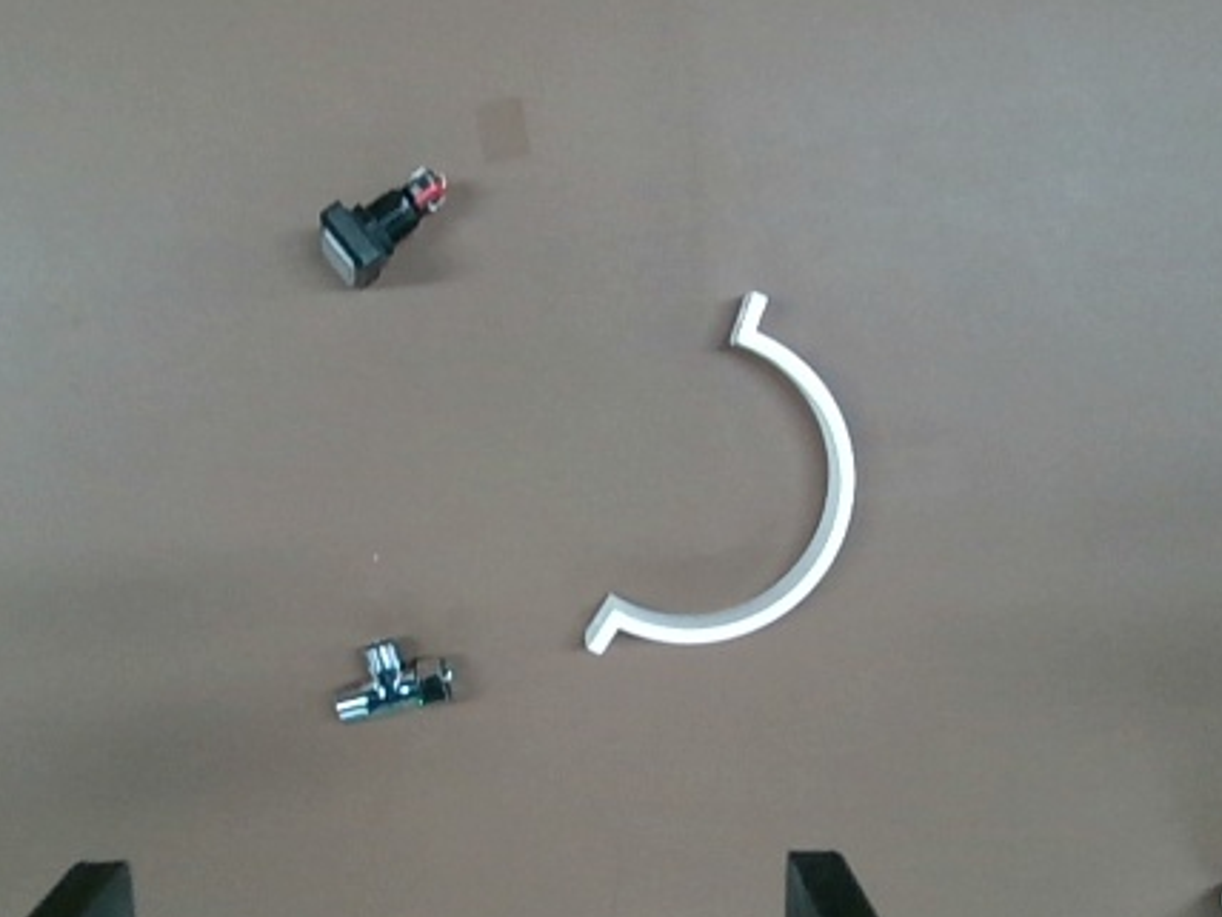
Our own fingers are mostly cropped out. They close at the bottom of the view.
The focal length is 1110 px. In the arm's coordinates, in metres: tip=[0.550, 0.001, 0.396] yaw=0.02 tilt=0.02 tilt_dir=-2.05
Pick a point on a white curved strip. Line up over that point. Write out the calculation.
White curved strip: at (686, 629)
Going straight down, the gripper lands at: (522, 503)
Gap right in the picture: about 0.081 m
Gap up in the picture: about -0.064 m
Picture right, in the arm's axes = (cos(yaw), sin(yaw)) = (cos(0.02), sin(0.02)) = (1.000, 0.020)
Picture up, in the arm's axes = (-sin(yaw), cos(yaw)) = (-0.020, 1.000)
Move = gap right * picture right + gap up * picture up = 0.081 * (1.000, 0.020) + (-0.064) * (-0.020, 1.000) = (0.082, -0.062) m
New position = tip + move = (0.550, 0.001) + (0.082, -0.062) = (0.632, -0.061) m
Distance to move = sqrt(0.082^2 + (-0.062)^2) = 0.103 m
Already lined up (within 0.02 m)? 0.103 >= 0.02, so no
